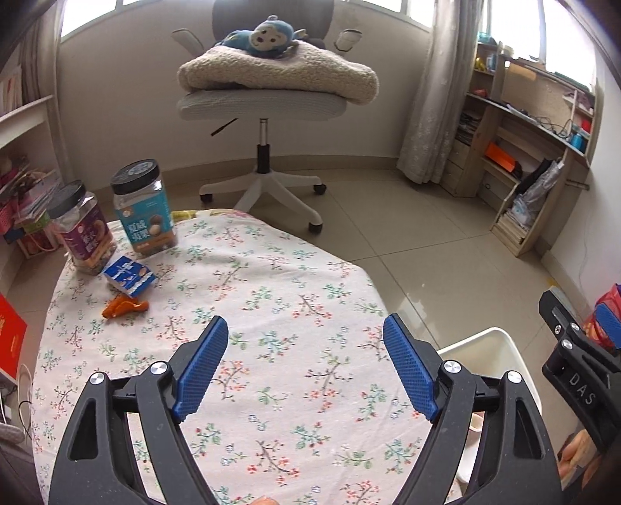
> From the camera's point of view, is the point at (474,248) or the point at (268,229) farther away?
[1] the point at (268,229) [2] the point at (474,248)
2
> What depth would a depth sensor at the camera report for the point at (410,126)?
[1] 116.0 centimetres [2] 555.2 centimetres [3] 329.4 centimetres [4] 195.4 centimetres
1
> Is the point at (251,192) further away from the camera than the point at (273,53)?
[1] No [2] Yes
2
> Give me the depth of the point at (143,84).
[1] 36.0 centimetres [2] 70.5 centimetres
2
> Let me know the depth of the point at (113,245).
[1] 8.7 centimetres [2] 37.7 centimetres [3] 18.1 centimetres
2
